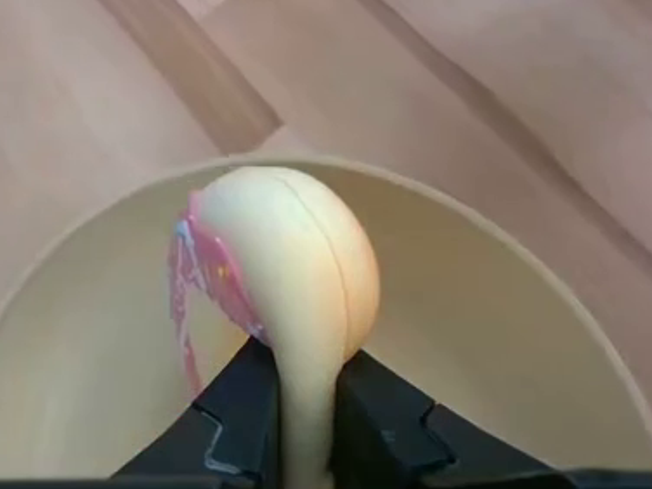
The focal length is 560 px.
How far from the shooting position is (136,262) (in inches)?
6.94

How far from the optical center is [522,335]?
152 millimetres

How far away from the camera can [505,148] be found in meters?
0.17

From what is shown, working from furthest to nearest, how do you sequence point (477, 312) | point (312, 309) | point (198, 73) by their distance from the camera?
point (198, 73) → point (477, 312) → point (312, 309)

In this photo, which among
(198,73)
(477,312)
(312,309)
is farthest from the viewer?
(198,73)

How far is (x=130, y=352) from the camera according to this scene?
17.3cm

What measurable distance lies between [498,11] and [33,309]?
0.572 feet

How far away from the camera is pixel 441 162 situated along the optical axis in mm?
173

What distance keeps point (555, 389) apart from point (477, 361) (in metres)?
0.02

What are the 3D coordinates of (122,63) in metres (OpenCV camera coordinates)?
(-0.075, -0.067, 0.202)

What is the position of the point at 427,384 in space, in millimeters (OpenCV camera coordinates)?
(27, 39, 159)

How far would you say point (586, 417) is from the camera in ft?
0.48

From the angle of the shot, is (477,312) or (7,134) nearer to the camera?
(477,312)

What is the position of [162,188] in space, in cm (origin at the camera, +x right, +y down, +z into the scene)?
(-5.3, -1.8, 17.9)

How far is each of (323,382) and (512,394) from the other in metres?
0.08

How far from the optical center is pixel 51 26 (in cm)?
21.3

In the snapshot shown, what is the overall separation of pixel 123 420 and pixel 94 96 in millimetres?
117

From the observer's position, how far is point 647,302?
0.511 feet

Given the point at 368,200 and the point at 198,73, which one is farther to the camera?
the point at 198,73

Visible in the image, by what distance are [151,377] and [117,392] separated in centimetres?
1.3

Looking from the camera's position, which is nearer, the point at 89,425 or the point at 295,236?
the point at 295,236

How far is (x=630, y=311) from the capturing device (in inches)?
6.13
